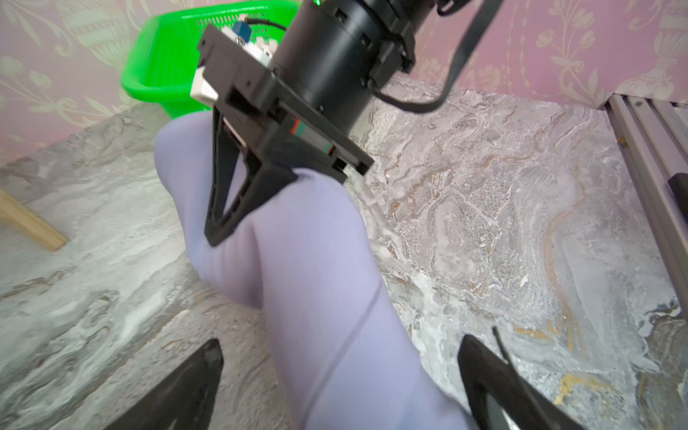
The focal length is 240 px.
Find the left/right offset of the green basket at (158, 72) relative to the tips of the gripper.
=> 23.1 cm to the left.
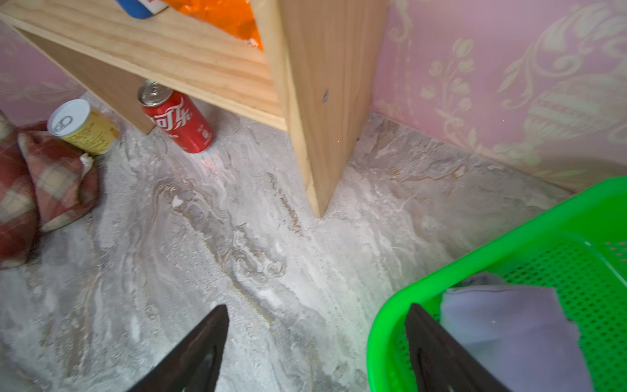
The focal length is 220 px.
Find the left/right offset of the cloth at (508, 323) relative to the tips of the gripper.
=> 17.9 cm to the right.
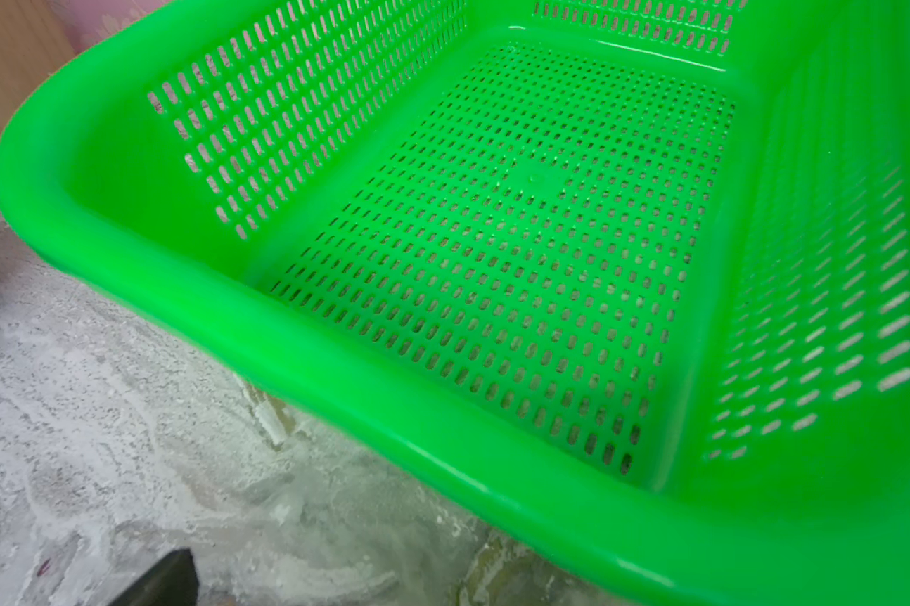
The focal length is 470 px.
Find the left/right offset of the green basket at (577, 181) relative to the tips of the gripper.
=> 8.4 cm to the right.
